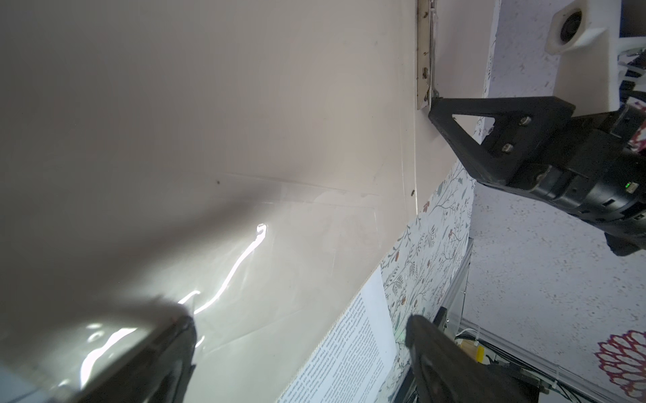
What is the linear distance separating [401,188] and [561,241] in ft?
1.659

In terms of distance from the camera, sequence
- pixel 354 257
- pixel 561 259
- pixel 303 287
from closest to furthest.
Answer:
pixel 303 287
pixel 354 257
pixel 561 259

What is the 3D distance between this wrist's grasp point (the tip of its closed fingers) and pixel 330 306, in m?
0.075

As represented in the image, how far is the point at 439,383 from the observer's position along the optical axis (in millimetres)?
80

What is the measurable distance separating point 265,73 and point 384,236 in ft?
0.529

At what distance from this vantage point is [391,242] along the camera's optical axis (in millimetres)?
218

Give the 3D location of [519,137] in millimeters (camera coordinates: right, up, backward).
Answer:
(165, 45, -173)

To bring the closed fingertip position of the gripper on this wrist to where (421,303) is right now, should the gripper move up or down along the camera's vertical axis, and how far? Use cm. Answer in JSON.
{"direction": "down", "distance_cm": 9.3}

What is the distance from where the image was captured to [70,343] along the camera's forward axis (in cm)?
7.0

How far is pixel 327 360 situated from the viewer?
0.181 m

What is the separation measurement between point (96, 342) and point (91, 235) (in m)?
0.034

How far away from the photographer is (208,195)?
3.52 inches

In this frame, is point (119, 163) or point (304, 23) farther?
point (304, 23)

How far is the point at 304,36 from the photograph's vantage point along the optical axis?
0.333 ft

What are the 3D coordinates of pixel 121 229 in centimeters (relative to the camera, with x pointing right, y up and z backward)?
(-6.0, -0.9, -7.3)

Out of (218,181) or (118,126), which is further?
(218,181)

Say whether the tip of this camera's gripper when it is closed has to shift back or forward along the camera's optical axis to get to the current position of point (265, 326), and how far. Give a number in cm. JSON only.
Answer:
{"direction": "forward", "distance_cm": 2.9}

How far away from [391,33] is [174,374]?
19.7 centimetres

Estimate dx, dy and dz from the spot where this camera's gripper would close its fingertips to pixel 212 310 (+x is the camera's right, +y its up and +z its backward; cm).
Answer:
(-4.0, 0.5, -0.5)

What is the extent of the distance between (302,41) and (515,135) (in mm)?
181

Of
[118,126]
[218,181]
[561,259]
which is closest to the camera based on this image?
[118,126]

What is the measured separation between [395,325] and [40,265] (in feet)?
1.011

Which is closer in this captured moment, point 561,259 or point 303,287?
point 303,287

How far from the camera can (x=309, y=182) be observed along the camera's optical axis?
0.397 feet

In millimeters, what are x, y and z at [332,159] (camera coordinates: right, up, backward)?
(15, 21, -128)

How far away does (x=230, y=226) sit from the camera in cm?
9.9

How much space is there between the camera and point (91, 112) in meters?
0.063
